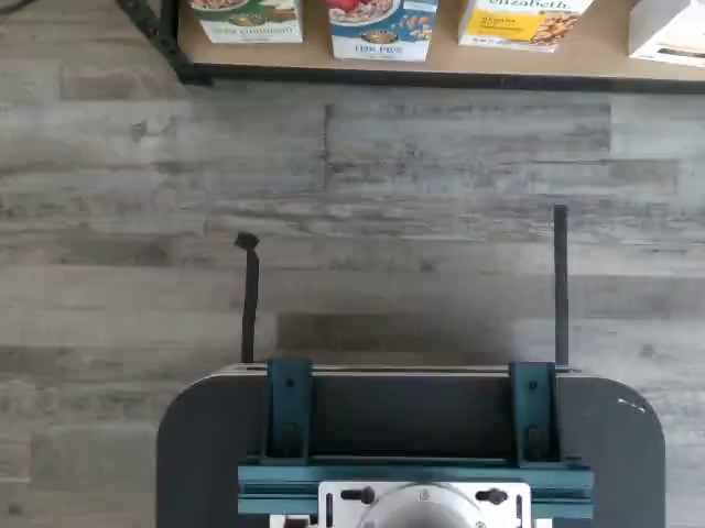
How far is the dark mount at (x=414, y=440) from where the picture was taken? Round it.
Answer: Somewhere near 26 inches.
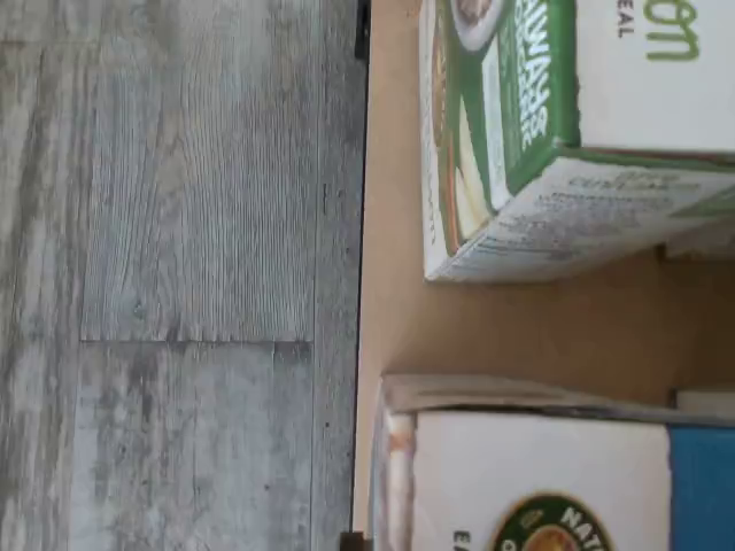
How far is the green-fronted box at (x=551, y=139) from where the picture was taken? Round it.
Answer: Somewhere near 5 inches.
